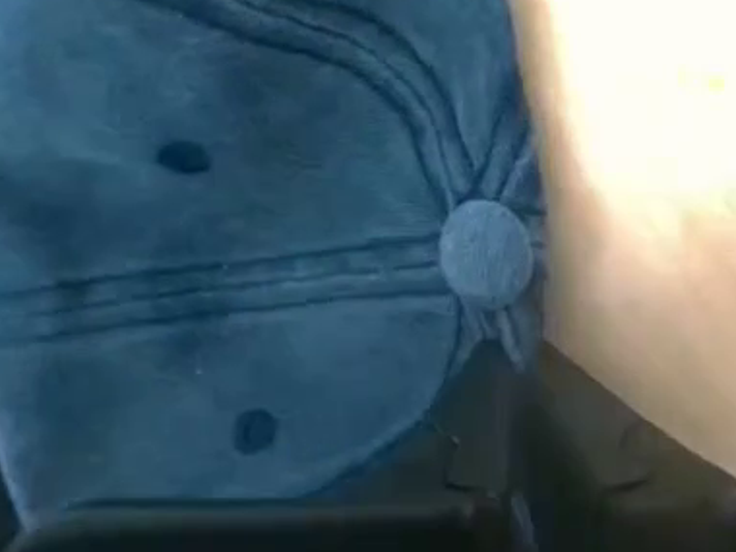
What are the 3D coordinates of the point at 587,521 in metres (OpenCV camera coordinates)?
(0.024, 0.027, 0.065)

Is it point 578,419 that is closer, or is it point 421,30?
point 578,419

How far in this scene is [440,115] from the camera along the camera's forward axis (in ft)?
0.361

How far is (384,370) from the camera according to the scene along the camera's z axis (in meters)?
0.114

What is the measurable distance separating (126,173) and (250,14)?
1.49 inches

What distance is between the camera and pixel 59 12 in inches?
4.96

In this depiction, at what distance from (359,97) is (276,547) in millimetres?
93

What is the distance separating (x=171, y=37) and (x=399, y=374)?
7.6 centimetres

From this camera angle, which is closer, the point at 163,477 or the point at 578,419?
the point at 578,419

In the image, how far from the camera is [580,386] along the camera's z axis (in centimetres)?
8.2

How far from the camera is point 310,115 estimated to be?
119mm

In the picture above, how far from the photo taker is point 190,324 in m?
0.124

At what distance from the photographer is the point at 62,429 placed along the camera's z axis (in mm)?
124

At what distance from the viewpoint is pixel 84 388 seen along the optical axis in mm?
124

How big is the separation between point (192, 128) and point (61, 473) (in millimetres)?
68

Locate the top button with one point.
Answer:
[489,252]

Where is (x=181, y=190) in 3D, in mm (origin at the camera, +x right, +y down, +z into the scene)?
(-35, -16, 124)
